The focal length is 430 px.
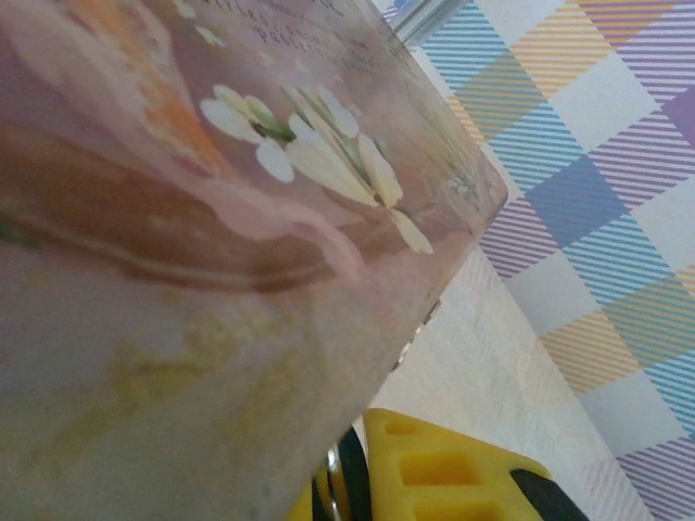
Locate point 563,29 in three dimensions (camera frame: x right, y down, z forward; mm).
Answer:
(282, -296, 537)

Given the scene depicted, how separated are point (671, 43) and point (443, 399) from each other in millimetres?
522

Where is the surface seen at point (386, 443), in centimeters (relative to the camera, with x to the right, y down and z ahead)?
(0.7, 3.0, 7.0)

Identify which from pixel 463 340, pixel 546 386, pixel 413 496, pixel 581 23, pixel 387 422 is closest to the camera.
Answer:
pixel 413 496

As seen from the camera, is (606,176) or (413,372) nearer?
(413,372)

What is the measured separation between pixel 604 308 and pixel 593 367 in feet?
0.257

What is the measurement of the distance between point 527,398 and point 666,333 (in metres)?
0.281

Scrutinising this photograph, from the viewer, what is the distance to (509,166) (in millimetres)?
580

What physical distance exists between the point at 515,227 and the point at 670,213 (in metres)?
0.173

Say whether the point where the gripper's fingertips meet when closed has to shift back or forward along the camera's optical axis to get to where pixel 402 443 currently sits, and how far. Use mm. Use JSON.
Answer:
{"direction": "back", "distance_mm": 22}

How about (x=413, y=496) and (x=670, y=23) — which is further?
(x=670, y=23)

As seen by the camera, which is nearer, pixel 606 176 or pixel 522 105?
pixel 606 176

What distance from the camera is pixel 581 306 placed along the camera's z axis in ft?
1.806

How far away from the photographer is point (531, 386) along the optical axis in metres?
0.389

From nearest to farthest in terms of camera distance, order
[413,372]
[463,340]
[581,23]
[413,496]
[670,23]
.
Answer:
[413,496], [413,372], [463,340], [670,23], [581,23]

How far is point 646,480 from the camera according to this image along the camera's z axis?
1.737ft

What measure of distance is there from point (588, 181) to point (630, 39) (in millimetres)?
171

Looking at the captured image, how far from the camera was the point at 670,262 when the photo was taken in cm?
50.2

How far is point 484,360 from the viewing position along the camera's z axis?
329 mm

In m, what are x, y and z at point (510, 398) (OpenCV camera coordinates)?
(0.131, 0.106, 0.327)

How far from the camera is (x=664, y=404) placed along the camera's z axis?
515 millimetres

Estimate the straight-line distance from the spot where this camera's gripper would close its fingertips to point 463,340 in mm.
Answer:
243

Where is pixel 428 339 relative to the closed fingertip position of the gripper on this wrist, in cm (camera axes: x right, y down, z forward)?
(5.5, 1.4, 17.9)

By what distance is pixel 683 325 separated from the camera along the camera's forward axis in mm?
501

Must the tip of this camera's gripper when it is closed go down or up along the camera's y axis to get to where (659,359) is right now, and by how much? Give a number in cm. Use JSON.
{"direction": "down", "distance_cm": 8.4}

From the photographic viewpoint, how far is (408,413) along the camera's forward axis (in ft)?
0.682

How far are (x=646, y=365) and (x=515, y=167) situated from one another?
297mm
